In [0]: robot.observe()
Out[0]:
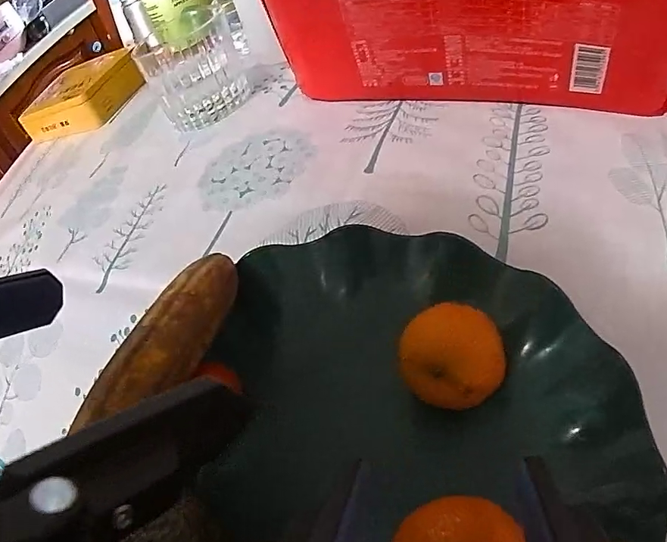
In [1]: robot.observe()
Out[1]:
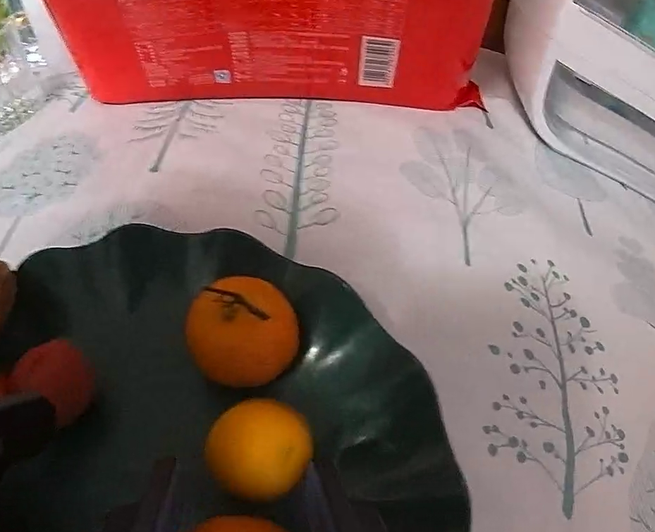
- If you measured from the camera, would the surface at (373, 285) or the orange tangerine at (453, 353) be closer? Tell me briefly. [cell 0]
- Going with the orange tangerine at (453, 353).
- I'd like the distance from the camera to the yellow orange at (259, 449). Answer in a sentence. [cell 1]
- I'd estimate 115 millimetres.
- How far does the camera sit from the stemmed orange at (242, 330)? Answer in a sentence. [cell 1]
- That's 139 millimetres.
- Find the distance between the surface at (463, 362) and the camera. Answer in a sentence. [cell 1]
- It's about 180 millimetres away.
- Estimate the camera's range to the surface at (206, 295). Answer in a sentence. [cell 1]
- The surface at (206, 295) sits about 146 millimetres away.
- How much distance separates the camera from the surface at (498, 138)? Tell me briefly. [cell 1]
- Looks like 284 millimetres.
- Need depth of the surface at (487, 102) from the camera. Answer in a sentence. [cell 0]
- I'd estimate 299 millimetres.
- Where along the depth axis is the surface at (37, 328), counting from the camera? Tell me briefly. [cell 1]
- Maybe 156 millimetres.
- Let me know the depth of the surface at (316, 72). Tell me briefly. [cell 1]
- 268 millimetres, roughly.
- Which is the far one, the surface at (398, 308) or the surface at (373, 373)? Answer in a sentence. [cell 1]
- The surface at (398, 308) is the farther one.
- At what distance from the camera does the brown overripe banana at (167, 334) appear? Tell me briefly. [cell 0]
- Roughly 173 millimetres from the viewpoint.
